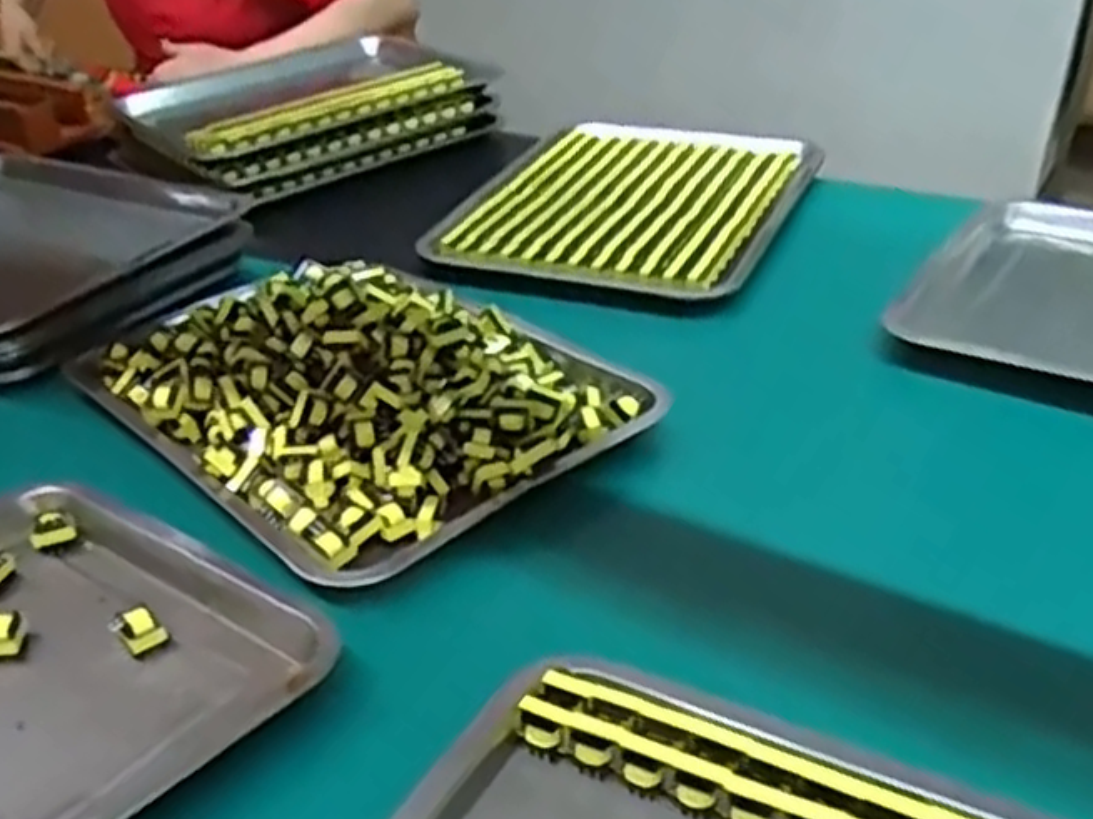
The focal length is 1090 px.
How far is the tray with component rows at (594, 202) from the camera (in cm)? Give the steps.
Edge pixels: (417, 250), (821, 154)
Physical size ≈ 39.3 cm
Size in the image = sqrt((821 - 417)^2 + (250 - 154)^2) = 415 px
Distance from the camera = focal length * physical size / size in the image = 1090 * 39.3 / 415 = 103.2 cm
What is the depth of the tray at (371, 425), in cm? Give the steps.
Edge pixels: (68, 370), (669, 401)
Physical size ≈ 41.5 cm
Size in the image = sqrt((669 - 68)^2 + (401 - 370)^2) = 602 px
Distance from the camera = focal length * physical size / size in the image = 1090 * 41.5 / 602 = 75.1 cm
